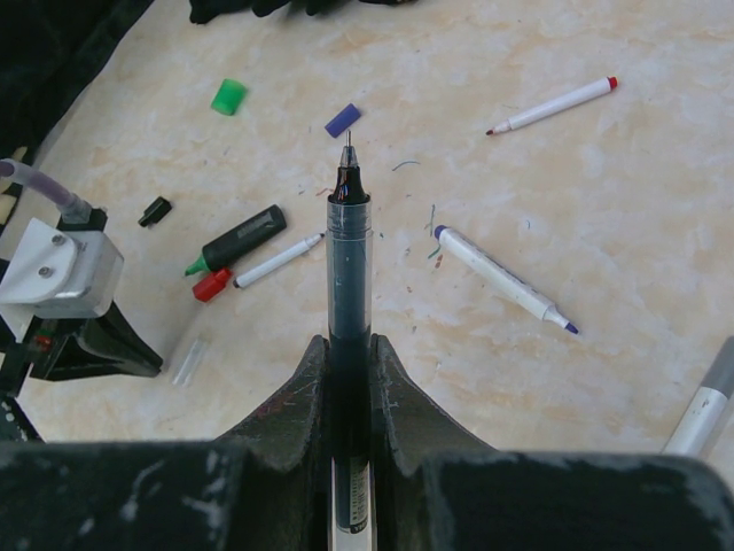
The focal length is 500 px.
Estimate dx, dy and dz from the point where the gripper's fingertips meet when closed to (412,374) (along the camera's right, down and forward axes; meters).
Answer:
(0.032, 0.042, 0.171)

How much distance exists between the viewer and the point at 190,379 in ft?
1.292

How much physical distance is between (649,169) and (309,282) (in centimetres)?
24.1

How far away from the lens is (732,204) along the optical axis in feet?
0.905

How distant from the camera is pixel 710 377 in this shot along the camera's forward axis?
0.250 meters

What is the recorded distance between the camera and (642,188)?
299 mm

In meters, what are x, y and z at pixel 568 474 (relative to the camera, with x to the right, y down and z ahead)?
(0.014, 0.014, 0.033)

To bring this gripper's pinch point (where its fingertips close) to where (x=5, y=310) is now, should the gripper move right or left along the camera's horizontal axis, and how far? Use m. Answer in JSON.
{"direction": "left", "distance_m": 0.180}

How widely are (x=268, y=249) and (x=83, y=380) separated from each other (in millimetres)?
215

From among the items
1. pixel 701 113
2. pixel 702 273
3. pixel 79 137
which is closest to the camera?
pixel 702 273

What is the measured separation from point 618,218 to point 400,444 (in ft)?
0.908

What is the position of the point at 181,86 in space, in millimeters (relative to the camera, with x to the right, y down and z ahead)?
(-201, -204, 537)

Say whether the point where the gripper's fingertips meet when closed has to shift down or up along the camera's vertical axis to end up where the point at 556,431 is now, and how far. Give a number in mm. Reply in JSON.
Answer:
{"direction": "down", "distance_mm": 65}

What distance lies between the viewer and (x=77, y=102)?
621 millimetres

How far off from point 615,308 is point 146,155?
467mm

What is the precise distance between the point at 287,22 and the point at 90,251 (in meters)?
0.349

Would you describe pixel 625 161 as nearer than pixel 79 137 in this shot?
Yes

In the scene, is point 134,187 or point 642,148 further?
point 134,187

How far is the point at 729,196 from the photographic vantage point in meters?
0.278

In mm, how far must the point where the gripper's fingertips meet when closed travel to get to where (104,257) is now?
179

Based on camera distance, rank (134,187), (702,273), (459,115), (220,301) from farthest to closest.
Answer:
(134,187) > (220,301) > (459,115) > (702,273)

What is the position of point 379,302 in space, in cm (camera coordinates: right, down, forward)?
(0.8, 1.9, 34.7)

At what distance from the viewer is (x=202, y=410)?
380 millimetres

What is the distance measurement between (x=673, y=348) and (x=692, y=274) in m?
0.043

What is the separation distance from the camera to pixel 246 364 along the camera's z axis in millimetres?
377

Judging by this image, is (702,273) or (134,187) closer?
(702,273)

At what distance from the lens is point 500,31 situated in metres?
0.383
